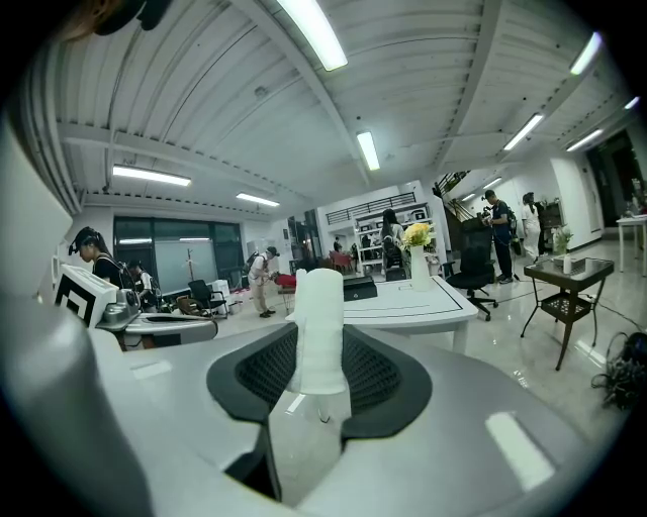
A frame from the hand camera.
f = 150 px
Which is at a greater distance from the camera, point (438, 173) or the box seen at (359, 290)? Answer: Point (438, 173) is further.
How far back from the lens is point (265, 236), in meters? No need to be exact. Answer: It's roughly 5.0 m from the lens.
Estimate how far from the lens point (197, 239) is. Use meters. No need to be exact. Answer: Somewhere near 3.5 m.
